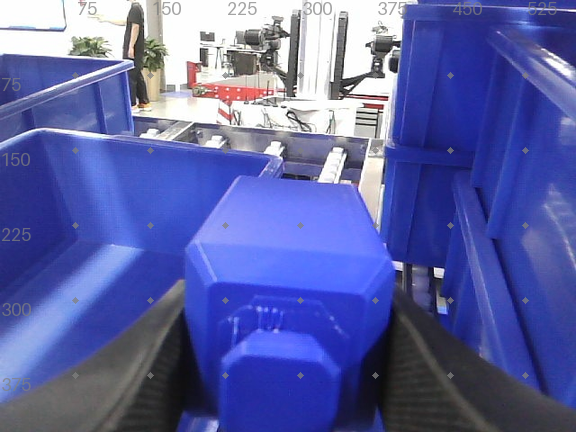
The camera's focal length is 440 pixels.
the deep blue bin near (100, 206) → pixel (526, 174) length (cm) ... 53
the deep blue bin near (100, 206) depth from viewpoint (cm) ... 63
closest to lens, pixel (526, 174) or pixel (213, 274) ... pixel (213, 274)
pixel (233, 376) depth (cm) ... 8
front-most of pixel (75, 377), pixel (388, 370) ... pixel (75, 377)
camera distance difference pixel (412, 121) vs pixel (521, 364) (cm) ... 27
